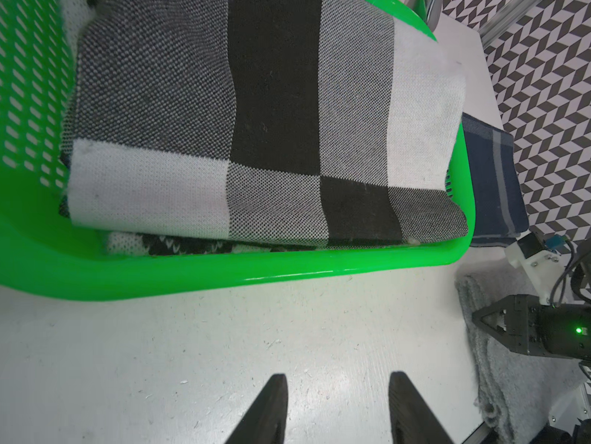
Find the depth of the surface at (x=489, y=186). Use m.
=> 0.431
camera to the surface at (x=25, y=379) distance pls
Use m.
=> 0.172
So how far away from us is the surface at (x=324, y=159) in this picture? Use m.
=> 0.228
